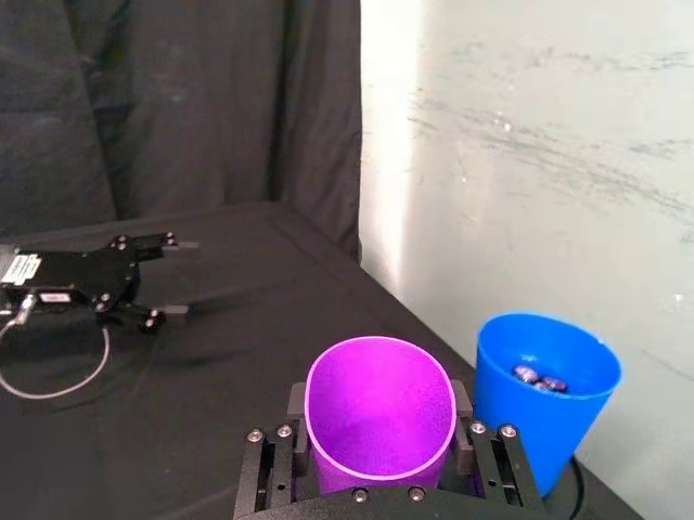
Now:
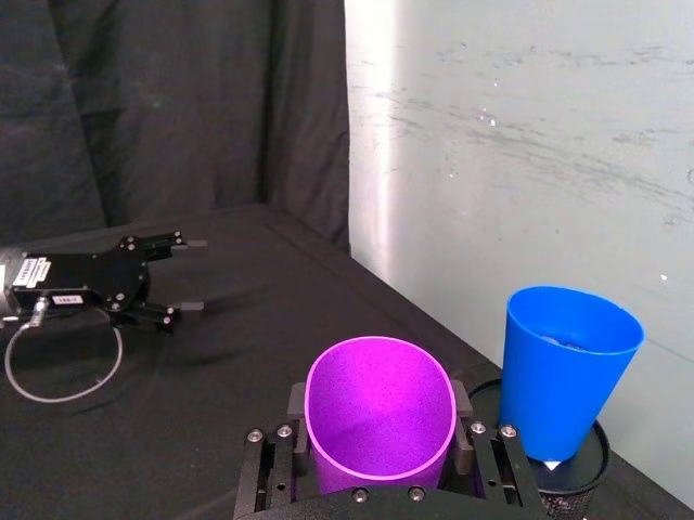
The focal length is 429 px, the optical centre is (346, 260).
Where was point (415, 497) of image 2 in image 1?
on the gripper
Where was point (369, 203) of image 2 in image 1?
[382, 203]
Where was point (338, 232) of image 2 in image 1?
[347, 233]
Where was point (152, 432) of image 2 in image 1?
[134, 433]
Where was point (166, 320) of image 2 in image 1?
[149, 322]
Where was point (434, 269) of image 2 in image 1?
[443, 274]
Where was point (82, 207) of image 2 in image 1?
[93, 200]
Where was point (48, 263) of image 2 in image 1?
[38, 261]
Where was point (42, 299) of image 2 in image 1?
[30, 296]
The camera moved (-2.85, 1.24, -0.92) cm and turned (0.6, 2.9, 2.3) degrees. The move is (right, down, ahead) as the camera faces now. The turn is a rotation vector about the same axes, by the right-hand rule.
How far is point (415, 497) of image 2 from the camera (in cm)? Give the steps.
Match in image 1: it moves with the camera, so can't triangulate
Depth ≈ 10.3 cm
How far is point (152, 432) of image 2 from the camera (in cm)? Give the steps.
Match in image 1: (134, 433)
Lens distortion: small
Without the rotation = (134, 433) rotated by (-0.6, -2.9, -2.3) degrees = (113, 452)
Shift in x = 113 − 152 = -39 px
Pixels from centre = 113 − 346 = -233 px
Depth = (focal length × move right − pixels from centre × move ahead) ÷ shift = (429 × (-2.85) − (-233) × (-0.92)) ÷ (-39) = (-1222.65 − 214.36) ÷ (-39) = -1437.01 ÷ (-39) = 36.8 cm
